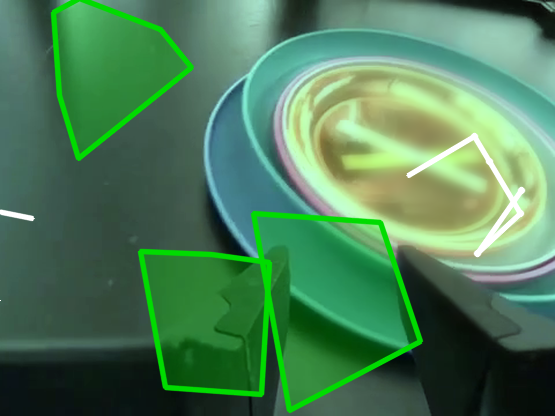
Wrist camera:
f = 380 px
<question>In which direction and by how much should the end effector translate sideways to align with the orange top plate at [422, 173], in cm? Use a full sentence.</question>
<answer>The lateral move that lines the hand up with the orange top plate at [422, 173] is 6.4 centimetres right.</answer>
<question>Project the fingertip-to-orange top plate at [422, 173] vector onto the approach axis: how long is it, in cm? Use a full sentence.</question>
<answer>The along-axis distance from the fingertips to the orange top plate at [422, 173] works out to 13.6 centimetres.</answer>
